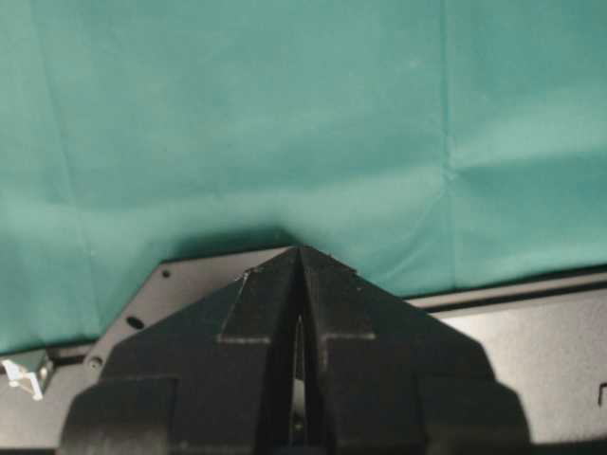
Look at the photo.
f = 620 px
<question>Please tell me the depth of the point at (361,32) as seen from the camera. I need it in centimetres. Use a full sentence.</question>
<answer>The camera is separated from the point at (361,32) by 32 cm.</answer>
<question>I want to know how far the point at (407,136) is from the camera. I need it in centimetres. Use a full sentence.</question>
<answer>The depth of the point at (407,136) is 34 cm.</answer>
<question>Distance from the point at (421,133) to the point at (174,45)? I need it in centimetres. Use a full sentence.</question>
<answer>The point at (174,45) and the point at (421,133) sit about 14 cm from each other.</answer>
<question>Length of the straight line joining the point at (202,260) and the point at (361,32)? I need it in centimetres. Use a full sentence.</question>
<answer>Taking depth into account, the point at (202,260) and the point at (361,32) are 15 cm apart.</answer>
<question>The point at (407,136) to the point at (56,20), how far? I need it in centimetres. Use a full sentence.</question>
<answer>distance from the point at (407,136) to the point at (56,20) is roughly 19 cm</answer>
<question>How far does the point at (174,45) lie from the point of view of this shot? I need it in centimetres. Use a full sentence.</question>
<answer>The point at (174,45) appears at a camera distance of 32 cm.</answer>
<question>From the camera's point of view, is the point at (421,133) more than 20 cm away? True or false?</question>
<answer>True.</answer>
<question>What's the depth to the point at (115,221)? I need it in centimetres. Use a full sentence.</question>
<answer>The point at (115,221) sits 35 cm from the camera.</answer>
